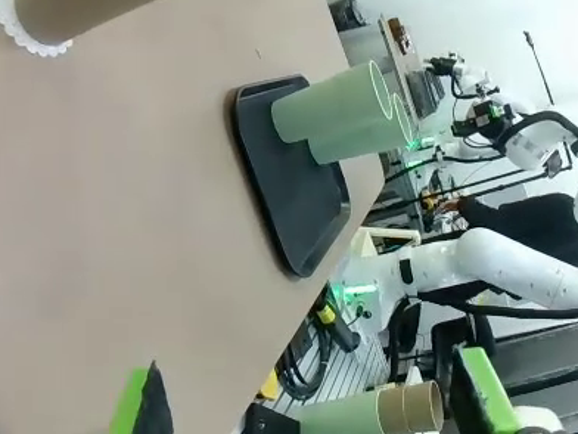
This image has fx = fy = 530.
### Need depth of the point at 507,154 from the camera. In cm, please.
Roughly 118.6 centimetres.

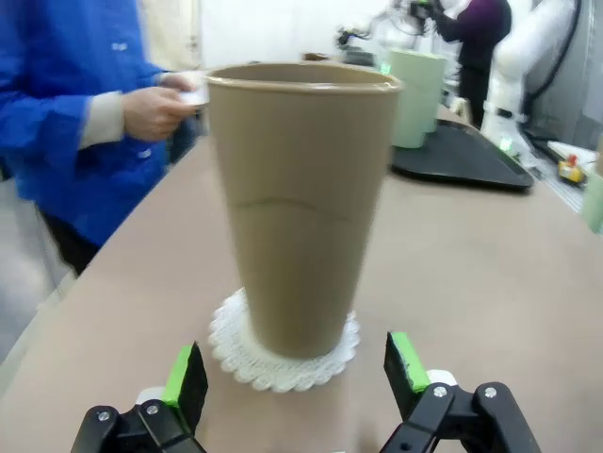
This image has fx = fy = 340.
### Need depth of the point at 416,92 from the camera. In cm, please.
Roughly 48.2 centimetres.

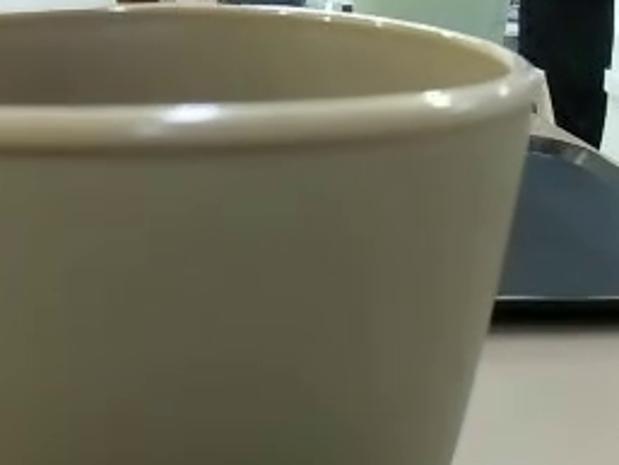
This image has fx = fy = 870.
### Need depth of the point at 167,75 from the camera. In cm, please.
Roughly 11.3 centimetres.

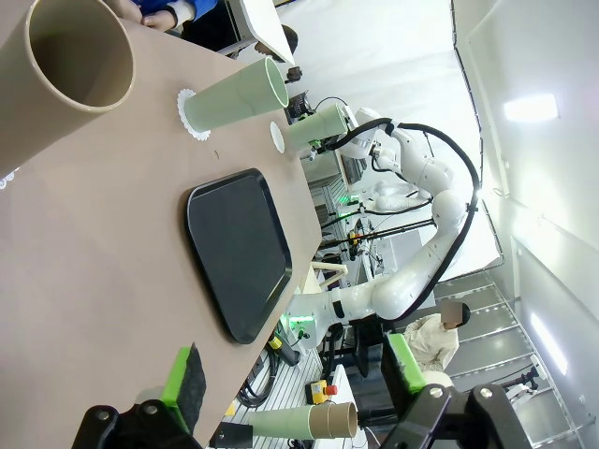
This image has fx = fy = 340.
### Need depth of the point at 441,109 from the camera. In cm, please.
Roughly 284.4 centimetres.

